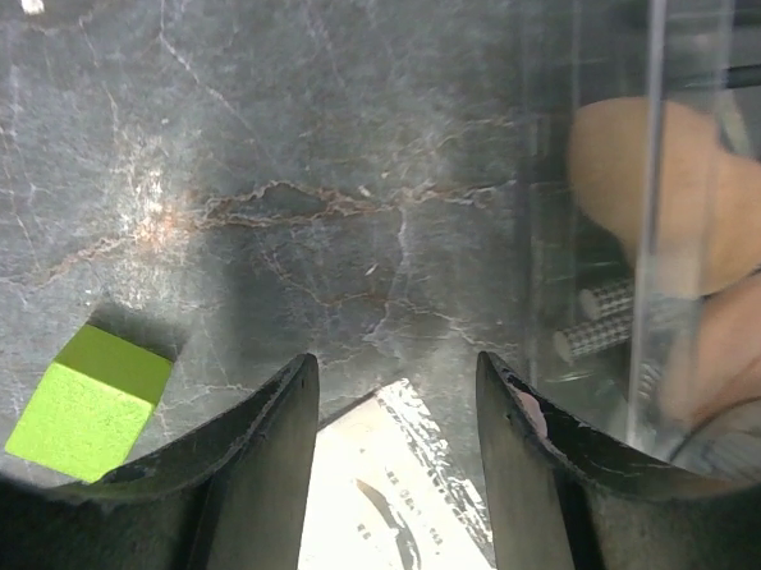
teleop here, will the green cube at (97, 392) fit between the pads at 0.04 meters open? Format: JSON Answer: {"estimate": true}
